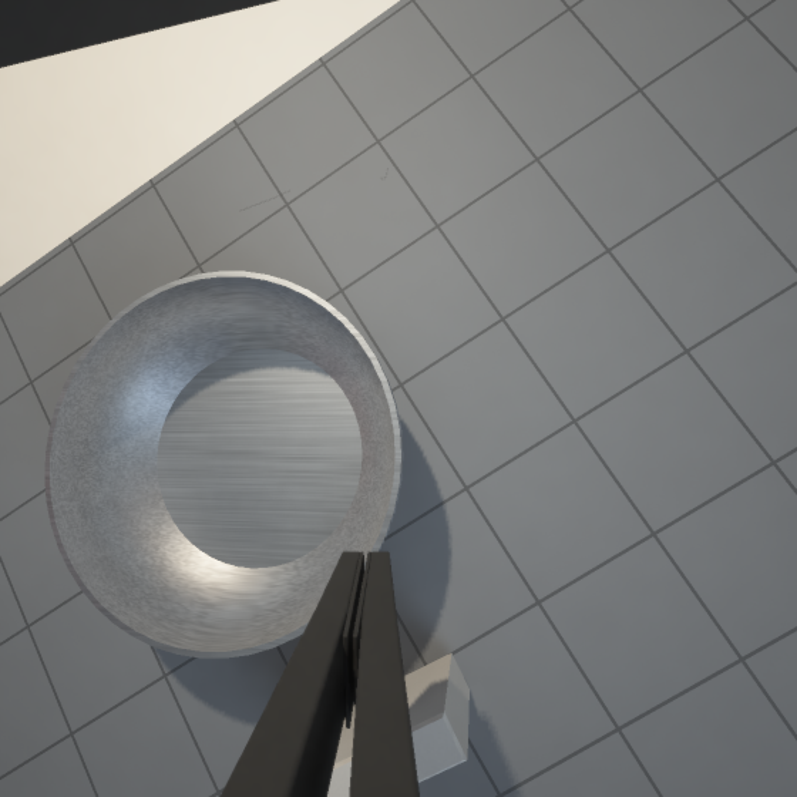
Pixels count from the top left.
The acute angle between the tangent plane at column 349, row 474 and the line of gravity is 90°.
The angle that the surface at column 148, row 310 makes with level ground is 83°.
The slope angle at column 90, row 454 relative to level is 66°.
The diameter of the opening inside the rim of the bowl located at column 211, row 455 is 11.3 centimetres.
